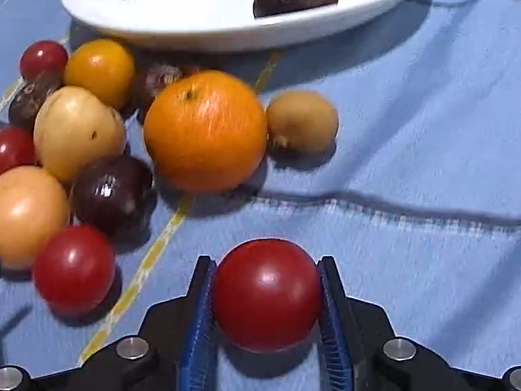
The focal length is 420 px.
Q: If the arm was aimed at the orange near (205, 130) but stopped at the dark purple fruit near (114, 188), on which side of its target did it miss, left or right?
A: left
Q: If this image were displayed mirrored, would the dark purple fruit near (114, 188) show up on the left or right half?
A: right
